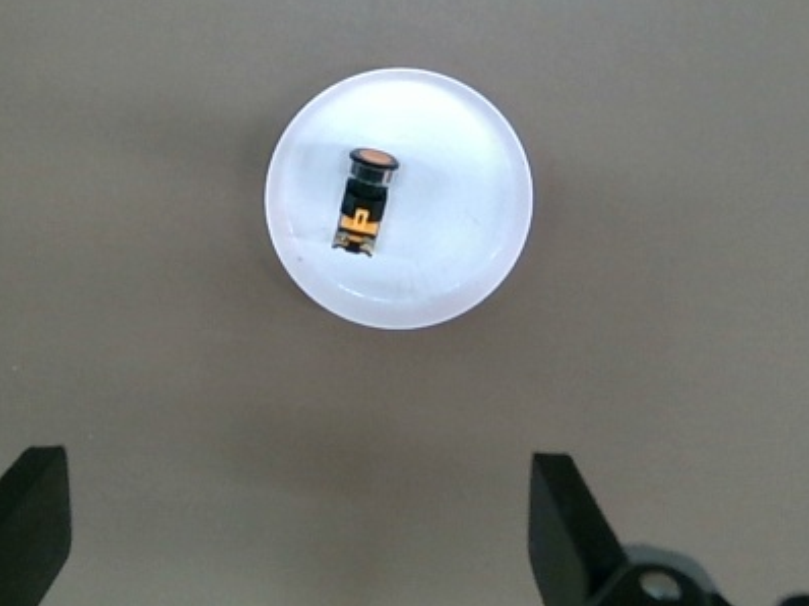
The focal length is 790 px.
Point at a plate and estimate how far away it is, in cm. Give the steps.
Position in the image: (460, 194)
Endpoints: (265, 199), (531, 199)
Apparent size = 531 - 265 = 266 px
True size ~ 18.6 cm
Distance = focal length * true size / apparent size = 790 * 18.6 / 266 = 55.2 cm
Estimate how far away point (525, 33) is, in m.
0.538
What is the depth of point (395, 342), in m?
0.585
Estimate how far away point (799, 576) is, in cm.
61.2
